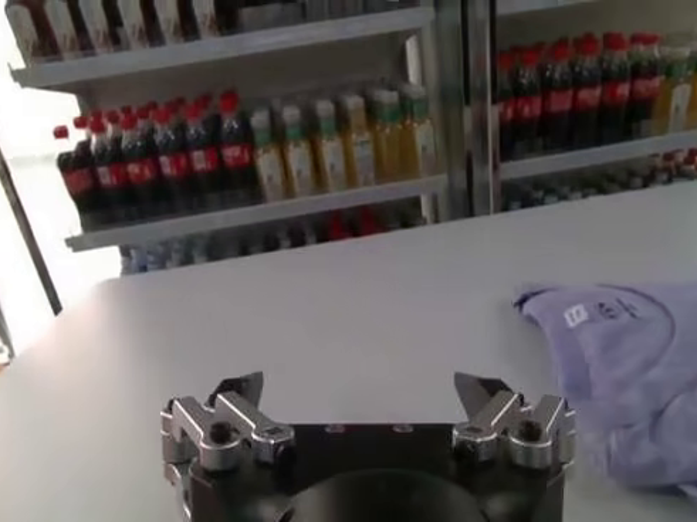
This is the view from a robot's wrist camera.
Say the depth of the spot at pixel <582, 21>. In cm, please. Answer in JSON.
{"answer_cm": 137.7}
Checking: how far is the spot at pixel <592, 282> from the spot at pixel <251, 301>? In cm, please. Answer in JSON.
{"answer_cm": 32.0}
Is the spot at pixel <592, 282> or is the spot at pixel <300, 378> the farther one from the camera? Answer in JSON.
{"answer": "spot at pixel <592, 282>"}
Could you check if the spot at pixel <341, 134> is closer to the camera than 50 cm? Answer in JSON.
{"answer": false}
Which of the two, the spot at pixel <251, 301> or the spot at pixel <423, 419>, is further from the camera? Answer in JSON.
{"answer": "spot at pixel <251, 301>"}
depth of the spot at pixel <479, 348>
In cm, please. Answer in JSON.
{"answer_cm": 35.1}
